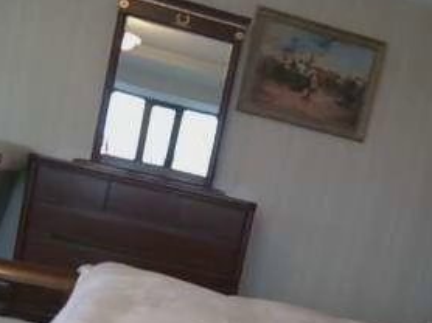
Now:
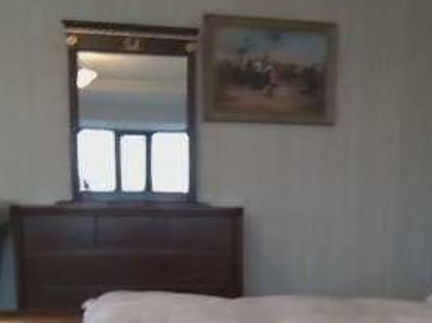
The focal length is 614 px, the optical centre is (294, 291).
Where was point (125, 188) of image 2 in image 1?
[145, 159]
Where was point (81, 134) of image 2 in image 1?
[113, 96]
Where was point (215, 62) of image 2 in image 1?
[260, 55]
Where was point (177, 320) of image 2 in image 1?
[168, 307]
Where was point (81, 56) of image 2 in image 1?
[130, 21]
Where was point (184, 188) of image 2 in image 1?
[203, 172]
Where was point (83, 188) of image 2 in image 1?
[104, 151]
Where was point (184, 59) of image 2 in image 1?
[230, 46]
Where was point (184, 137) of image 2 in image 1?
[213, 121]
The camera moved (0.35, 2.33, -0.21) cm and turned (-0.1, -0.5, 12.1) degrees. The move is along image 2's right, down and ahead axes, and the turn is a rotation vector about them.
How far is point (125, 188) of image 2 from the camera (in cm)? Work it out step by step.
Same point in image 1: (145, 159)
Lens distortion: small
Corrected for the turn = (145, 159) rotated by (0.1, 0.5, -12.1) degrees = (126, 192)
Shift in y = 192 − 188 = 4 px, too small to triangulate
Estimated depth ≈ 355.2 cm
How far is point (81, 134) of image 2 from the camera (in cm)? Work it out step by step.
Same point in image 1: (113, 96)
Lens distortion: small
Corrected for the turn = (113, 96) rotated by (0.1, 0.5, -12.1) degrees = (82, 137)
Shift in y = 137 − 134 = 3 px, too small to triangulate
Estimated depth ≈ 345.6 cm
